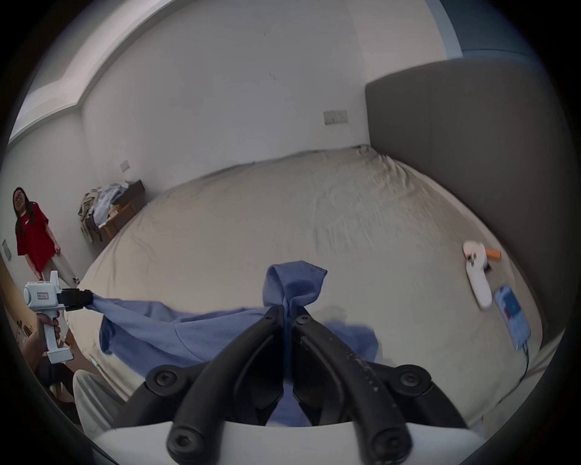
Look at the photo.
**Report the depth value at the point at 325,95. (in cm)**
94.5cm

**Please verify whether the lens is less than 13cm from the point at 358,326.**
nope

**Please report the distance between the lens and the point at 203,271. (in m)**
0.397m

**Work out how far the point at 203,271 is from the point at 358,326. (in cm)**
37.3cm

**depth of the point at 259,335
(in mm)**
71mm

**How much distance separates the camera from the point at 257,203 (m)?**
0.644m

